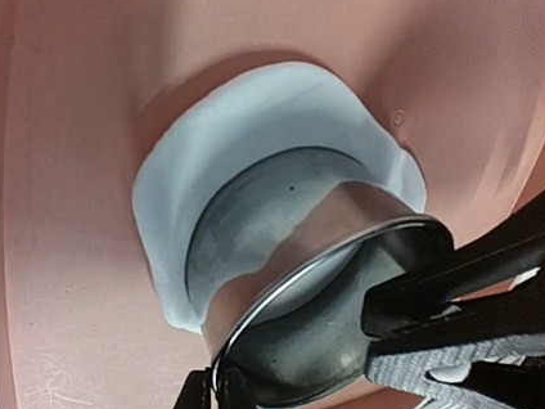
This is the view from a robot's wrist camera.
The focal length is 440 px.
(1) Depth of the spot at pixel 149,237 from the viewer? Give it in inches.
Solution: 3.9 in.
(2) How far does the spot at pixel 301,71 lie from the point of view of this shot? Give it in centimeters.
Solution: 9.6 cm.
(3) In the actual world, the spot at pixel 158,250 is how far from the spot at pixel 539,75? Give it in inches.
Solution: 6.2 in.
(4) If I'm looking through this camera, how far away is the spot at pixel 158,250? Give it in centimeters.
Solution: 10.3 cm.
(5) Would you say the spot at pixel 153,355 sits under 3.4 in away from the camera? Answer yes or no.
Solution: No.
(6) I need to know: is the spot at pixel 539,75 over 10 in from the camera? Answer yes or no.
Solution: No.
